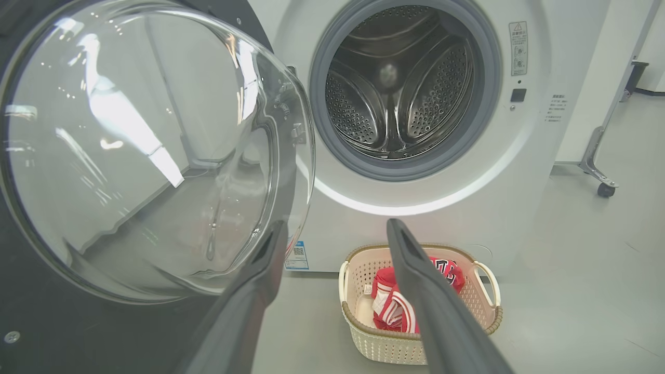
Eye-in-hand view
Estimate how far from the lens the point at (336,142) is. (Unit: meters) 0.489
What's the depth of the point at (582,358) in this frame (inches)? 18.2
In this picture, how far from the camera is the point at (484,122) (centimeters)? 43.6
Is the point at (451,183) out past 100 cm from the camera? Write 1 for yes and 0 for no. 0
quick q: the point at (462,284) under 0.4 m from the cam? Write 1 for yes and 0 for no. 0
